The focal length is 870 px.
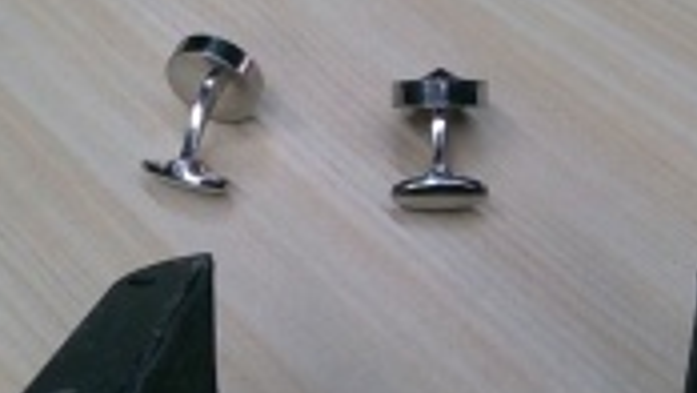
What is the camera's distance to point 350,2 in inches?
7.54

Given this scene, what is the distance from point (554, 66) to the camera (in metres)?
0.182

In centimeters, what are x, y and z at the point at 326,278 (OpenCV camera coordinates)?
(-0.4, 1.5, 15.8)

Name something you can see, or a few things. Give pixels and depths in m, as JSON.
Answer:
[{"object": "round-headed cufflink", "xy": [206, 114], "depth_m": 0.167}, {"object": "star-headed cufflink", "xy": [438, 138], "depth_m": 0.165}]

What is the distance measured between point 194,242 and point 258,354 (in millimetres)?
26

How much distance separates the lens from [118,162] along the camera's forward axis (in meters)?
0.171

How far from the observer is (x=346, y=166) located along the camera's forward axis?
170 mm

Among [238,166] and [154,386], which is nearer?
[154,386]

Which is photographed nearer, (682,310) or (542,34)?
(682,310)

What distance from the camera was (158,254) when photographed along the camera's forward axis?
0.528ft

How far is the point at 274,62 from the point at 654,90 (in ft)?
0.257

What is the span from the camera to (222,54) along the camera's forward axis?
16.3 cm

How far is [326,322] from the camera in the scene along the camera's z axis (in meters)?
0.153

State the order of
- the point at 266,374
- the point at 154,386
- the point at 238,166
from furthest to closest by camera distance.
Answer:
the point at 238,166 > the point at 266,374 > the point at 154,386

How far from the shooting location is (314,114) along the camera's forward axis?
17.7 centimetres

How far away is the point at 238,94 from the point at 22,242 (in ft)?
0.160

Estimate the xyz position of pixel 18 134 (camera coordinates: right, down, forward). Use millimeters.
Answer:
(-65, -12, 175)

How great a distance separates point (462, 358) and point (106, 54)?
0.321 feet
